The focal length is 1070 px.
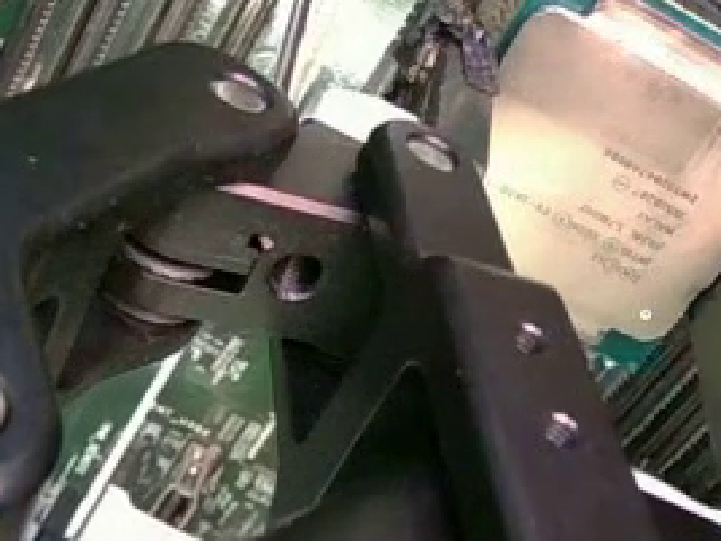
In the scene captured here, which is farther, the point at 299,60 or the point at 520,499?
the point at 299,60

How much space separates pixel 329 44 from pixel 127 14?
3.2 cm

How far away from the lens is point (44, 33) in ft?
0.585

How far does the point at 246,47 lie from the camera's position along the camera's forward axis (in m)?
0.176

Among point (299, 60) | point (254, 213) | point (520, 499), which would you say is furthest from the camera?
point (299, 60)

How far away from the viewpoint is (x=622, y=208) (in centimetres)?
14.8

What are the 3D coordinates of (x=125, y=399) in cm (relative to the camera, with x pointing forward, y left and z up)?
(22.2, 4.6, -2.6)

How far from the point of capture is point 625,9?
14.3cm

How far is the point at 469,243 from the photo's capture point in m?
0.101

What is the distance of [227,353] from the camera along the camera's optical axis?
21.2 centimetres

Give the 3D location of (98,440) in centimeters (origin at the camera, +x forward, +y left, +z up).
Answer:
(22.9, 5.2, -3.5)

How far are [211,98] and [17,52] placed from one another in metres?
0.085

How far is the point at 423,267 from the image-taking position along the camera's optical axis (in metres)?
0.094

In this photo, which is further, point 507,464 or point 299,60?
point 299,60

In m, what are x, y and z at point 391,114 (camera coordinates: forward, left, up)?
(0.126, -0.004, 0.018)

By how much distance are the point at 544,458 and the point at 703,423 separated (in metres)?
0.133

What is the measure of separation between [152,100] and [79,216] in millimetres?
20

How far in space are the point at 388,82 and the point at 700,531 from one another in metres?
0.105

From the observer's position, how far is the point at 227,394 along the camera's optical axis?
0.713 ft

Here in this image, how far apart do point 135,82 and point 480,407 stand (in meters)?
0.049

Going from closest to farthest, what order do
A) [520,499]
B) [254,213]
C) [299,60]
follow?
[520,499], [254,213], [299,60]

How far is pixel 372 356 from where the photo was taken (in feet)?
0.323
